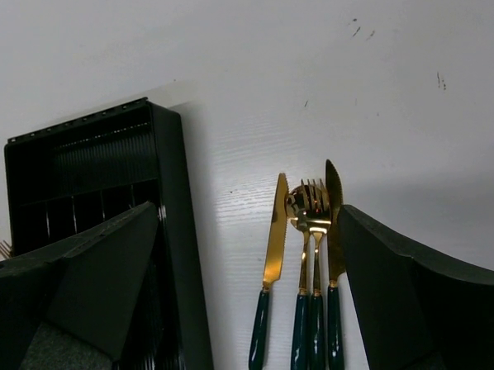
[request] depth from camera for the black tray located at [78, 172]
[cm] Tell me briefly.
[reply] Looks like 40.0 cm.
[request] how much to nudge the hand left or right for the black tray located at [78, 172]
[cm] Reply in plain English.
[reply] 21.9 cm left to line up with the black tray located at [78, 172].
[request] Which direction and how far sideways to align the fingertips with the knife located at [279, 219], in cm? Tell me briefly.
[reply] Probably 2.6 cm right.
